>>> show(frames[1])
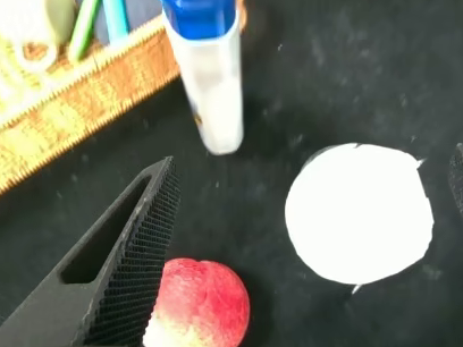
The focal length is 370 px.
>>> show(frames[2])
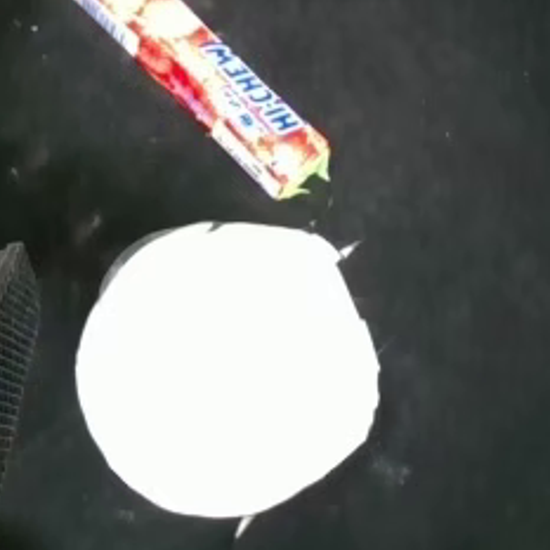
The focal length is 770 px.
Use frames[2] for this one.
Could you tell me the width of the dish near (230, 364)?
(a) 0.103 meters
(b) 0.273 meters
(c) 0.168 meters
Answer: a
